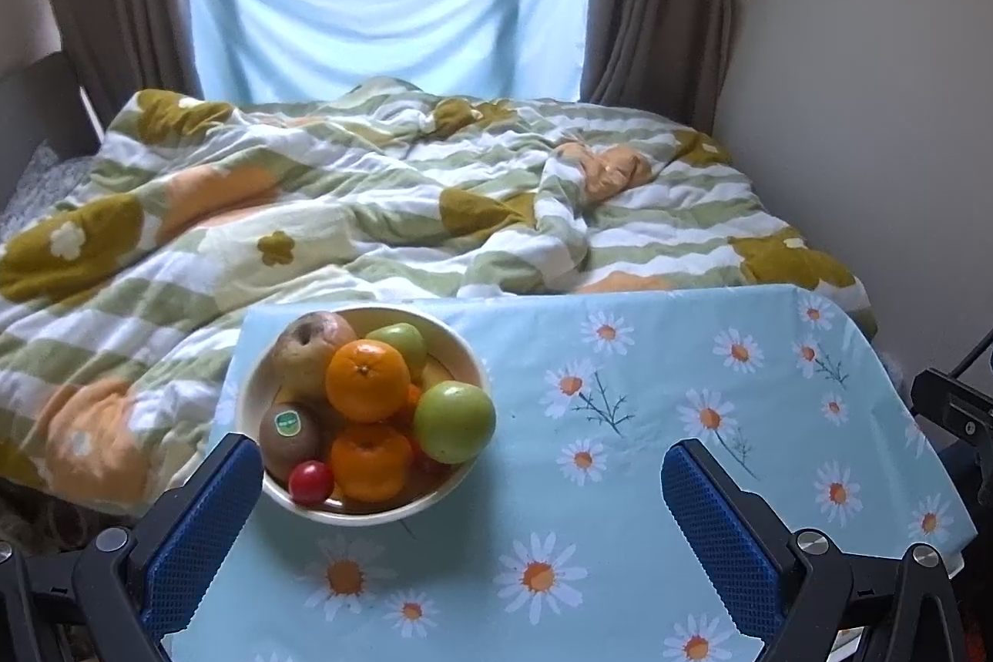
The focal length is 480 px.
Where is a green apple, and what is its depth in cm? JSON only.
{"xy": [454, 422], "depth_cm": 29.5}
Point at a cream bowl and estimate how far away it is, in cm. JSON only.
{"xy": [457, 349], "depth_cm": 39.2}
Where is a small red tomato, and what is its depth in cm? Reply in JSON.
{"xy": [312, 480], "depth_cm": 29.1}
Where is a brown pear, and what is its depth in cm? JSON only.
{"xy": [308, 345], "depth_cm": 34.3}
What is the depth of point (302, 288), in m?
0.74
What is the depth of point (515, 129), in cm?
112.1
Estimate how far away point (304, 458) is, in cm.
31.2
